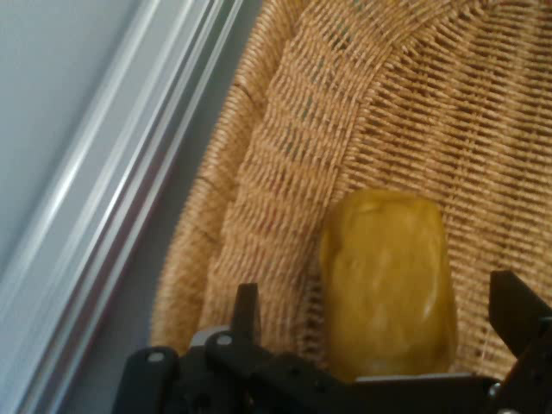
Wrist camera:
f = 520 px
Of the surface at column 473, row 148 and the potato seen at column 388, row 279, the more distant from the viewpoint is the surface at column 473, row 148.
Looking through the camera, the basket seen at column 285, row 155 is about 27 cm away.
Along the optical axis, the surface at column 81, row 149 is offset behind the surface at column 304, row 228 by 8 cm.
The camera sees the surface at column 34, row 108 at a depth of 36 cm.
The distance between the lens and the surface at column 223, row 156 is 24 cm.
Along the camera's viewing axis, the surface at column 17, row 397 is 32 cm out.
The estimated depth of the surface at column 97, row 225 from the camera is 34 cm.
